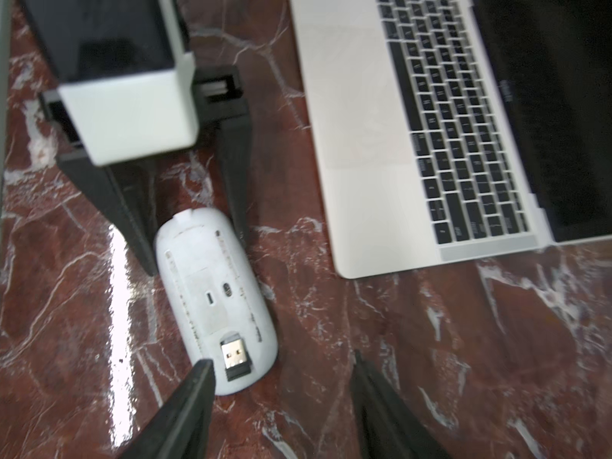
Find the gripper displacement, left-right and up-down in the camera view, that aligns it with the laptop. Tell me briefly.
I'd say 8.0 in to the right and 2.8 in up.

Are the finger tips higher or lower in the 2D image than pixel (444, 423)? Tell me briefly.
In the 2D image, the finger tips appear higher than pixel (444, 423).

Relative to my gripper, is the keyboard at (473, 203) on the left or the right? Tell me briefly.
Right!

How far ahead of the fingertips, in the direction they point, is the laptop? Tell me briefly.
8.8 in ahead.

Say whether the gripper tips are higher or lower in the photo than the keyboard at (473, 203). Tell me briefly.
In the photo, the gripper tips appear lower than the keyboard at (473, 203).

